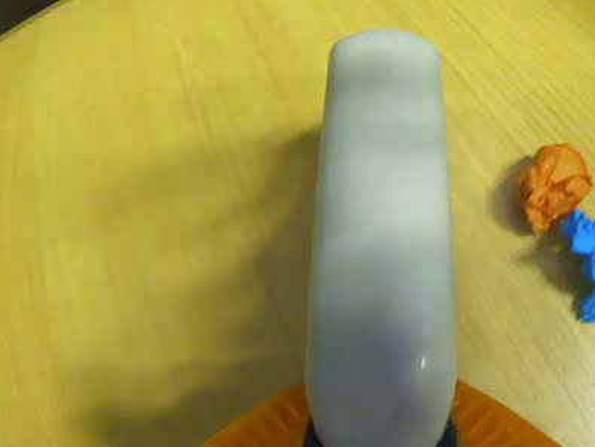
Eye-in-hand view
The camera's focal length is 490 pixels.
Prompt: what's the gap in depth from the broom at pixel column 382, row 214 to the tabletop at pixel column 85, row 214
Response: Approx. 11.0cm.

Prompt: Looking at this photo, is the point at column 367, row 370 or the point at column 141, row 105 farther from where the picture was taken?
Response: The point at column 141, row 105.

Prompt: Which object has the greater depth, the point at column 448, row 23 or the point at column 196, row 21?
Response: The point at column 196, row 21.

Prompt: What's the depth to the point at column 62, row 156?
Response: Approx. 24.8cm.

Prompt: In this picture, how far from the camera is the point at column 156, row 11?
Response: Approx. 27.9cm.

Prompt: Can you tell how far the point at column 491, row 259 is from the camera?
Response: Approx. 18.2cm.

